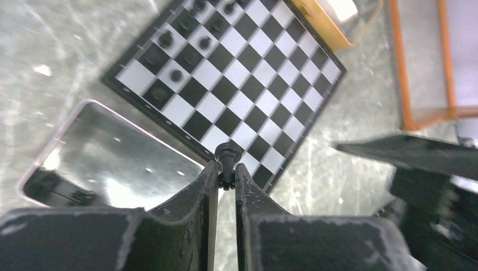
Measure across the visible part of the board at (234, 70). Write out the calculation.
Real size ≈ 28.0 cm
Edge pixels: (159, 15), (310, 126)
Size in pixels = sqrt((310 - 159)^2 + (126 - 15)^2) = 187 px
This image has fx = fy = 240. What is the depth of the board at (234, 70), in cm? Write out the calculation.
Distance = focal length * real size / size in pixels = 240 * 28.0 / 187 = 35.9 cm
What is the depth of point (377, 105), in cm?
50.2
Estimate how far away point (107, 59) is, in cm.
29.8
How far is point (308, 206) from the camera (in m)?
0.437
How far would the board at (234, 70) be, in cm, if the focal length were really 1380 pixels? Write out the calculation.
Distance = focal length * real size / size in pixels = 1380 * 28.0 / 187 = 206.6 cm
